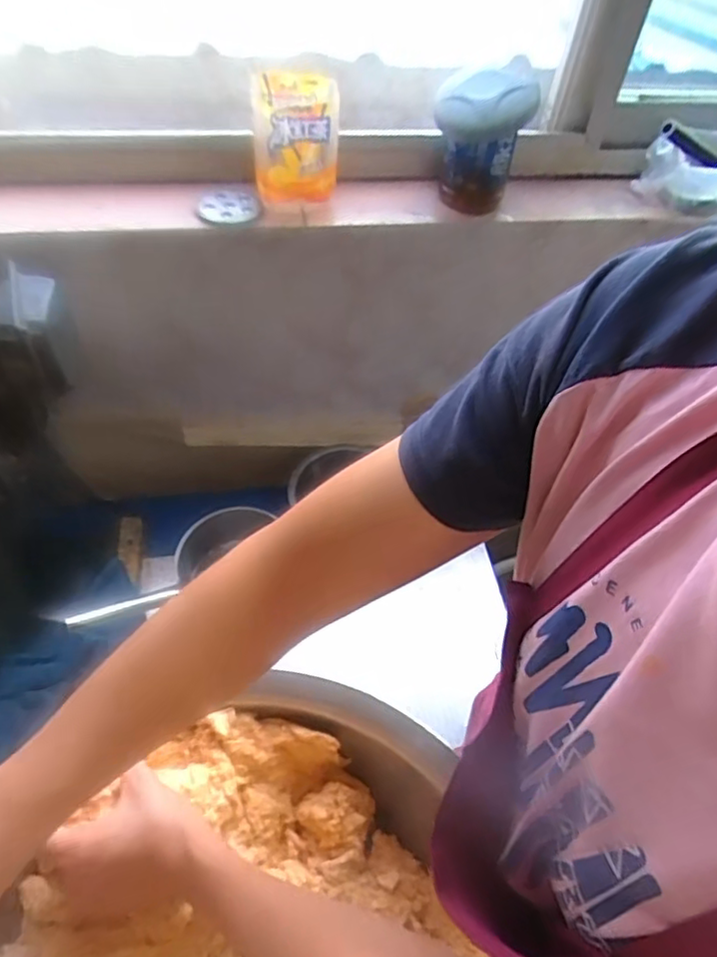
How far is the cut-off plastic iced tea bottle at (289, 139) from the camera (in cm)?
78.1
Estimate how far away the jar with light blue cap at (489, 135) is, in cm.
80.9
